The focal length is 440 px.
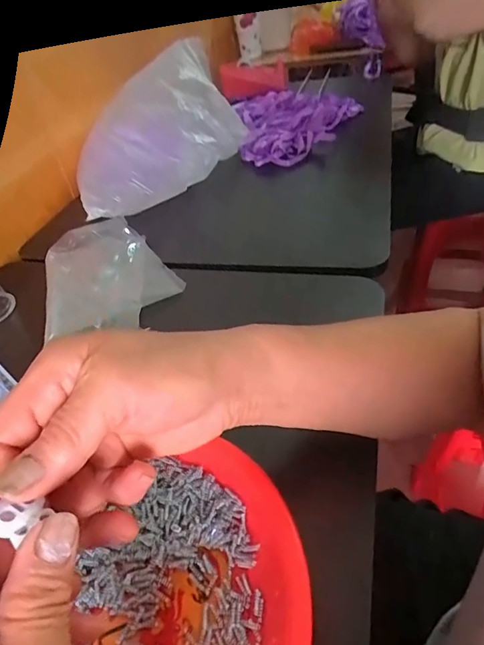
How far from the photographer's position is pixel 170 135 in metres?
0.64

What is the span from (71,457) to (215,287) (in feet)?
1.16

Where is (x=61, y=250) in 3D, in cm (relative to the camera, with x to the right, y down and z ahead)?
(-23.3, -9.3, 56.7)

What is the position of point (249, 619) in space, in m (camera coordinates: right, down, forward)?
(0.004, 0.164, 0.242)

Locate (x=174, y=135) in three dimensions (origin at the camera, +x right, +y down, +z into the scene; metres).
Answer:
(-0.097, -0.271, 0.633)

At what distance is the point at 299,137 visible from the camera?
72.1 cm

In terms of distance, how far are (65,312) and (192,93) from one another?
1.371 feet

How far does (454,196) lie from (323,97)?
1.523 ft

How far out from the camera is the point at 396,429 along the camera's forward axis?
30.4 centimetres

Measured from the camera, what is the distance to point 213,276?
0.52 m

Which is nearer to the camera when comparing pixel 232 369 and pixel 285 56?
pixel 232 369

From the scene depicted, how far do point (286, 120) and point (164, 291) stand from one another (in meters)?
0.47

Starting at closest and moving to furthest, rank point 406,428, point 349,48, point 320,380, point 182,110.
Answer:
point 320,380 < point 406,428 < point 182,110 < point 349,48

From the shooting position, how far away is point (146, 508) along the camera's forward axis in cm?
29.5

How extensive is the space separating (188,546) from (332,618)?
0.327 feet

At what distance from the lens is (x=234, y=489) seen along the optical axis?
29.1cm

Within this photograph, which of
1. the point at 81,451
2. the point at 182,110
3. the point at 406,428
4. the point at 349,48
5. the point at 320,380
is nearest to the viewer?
the point at 81,451

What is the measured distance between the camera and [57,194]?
27.93 inches

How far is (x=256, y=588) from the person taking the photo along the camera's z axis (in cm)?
25.2

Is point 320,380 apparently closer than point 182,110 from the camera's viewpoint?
Yes

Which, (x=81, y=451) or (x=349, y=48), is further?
(x=349, y=48)

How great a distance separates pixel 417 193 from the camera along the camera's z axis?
1.06m

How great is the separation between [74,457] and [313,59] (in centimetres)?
144.4
